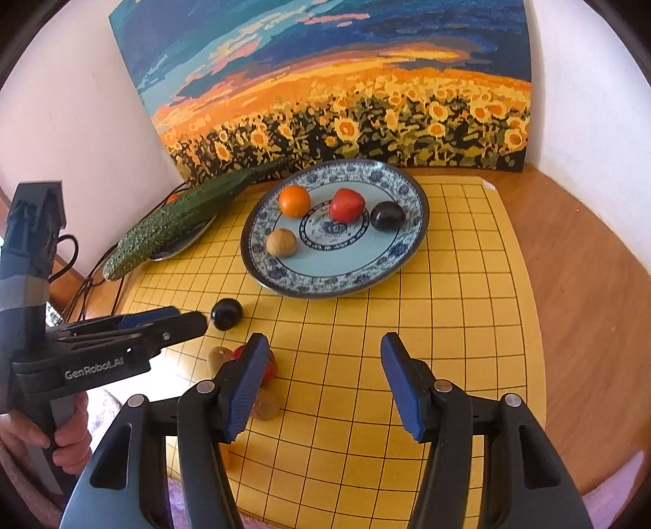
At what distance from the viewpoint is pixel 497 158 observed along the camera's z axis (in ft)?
0.72

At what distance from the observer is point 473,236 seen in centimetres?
18.9

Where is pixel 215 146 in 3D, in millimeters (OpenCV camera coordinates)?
(-153, -174, 289)

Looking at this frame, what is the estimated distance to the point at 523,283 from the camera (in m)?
0.15

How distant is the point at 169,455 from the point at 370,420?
7.03 inches

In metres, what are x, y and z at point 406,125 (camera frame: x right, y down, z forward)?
(0.087, -0.159, 0.228)

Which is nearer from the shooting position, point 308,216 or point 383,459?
point 383,459

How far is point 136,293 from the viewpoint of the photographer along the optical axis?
0.27 metres

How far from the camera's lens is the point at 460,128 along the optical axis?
21.1 centimetres

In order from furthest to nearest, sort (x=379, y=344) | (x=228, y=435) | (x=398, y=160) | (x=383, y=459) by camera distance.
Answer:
(x=398, y=160) > (x=379, y=344) > (x=383, y=459) > (x=228, y=435)

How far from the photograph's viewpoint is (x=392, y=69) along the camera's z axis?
0.18 metres

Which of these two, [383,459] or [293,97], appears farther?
[293,97]

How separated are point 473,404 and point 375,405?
0.09 m

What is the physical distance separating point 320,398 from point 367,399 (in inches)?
1.23

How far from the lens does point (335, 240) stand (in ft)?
0.72

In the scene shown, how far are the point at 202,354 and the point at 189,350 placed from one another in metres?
0.02

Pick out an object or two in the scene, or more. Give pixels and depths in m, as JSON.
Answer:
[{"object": "tan fruit", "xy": [281, 242], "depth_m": 0.208}, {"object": "yellow grid board", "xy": [448, 366], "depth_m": 0.141}, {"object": "red fruit", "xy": [347, 204], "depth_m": 0.206}, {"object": "big plate", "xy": [411, 228], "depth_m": 0.198}, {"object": "dark plum", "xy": [387, 216], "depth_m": 0.192}]

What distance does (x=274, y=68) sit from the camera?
0.649ft
